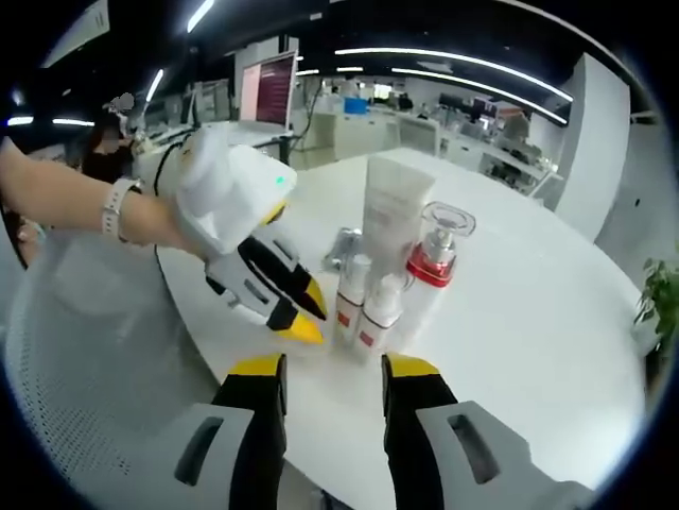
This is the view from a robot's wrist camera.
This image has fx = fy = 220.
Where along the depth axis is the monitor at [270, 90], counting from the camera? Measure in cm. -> 50.1
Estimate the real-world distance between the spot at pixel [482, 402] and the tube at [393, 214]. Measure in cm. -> 23.0
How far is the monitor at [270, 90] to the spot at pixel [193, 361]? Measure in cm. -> 67.0
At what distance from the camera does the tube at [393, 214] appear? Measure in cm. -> 16.8
